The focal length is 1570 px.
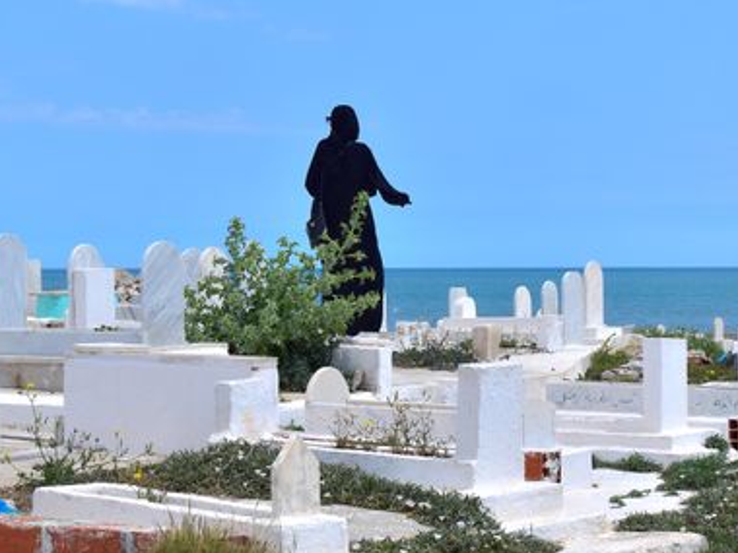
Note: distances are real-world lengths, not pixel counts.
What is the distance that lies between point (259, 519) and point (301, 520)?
282 mm

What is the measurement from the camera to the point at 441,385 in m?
18.7

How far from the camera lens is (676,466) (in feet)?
48.3

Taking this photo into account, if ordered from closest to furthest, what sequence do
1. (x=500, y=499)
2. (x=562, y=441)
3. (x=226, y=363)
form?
(x=500, y=499) < (x=226, y=363) < (x=562, y=441)

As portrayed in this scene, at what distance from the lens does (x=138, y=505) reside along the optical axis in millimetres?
9737

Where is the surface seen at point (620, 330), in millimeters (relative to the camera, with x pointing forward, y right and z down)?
(34329, 5491, 1188)

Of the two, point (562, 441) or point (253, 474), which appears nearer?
point (253, 474)

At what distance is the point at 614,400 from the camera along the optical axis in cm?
1926

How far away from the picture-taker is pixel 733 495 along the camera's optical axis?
12.6m

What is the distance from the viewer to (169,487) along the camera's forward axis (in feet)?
37.7

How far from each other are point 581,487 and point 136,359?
4.24m

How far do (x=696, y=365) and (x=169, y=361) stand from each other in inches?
515

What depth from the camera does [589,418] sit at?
57.5ft

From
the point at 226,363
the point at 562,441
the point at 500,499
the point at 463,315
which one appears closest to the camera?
the point at 500,499

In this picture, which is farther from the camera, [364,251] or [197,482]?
[364,251]

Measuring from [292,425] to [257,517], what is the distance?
20.4ft

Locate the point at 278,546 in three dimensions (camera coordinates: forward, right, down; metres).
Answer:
(8.63, -0.50, 1.49)

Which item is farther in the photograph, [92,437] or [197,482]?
[92,437]

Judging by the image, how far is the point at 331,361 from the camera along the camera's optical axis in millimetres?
18989

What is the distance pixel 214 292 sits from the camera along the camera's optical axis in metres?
18.5

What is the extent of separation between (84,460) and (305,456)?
3.25 metres

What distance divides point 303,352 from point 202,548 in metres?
10.9

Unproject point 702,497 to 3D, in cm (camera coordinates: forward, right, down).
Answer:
(1266, 268, 178)
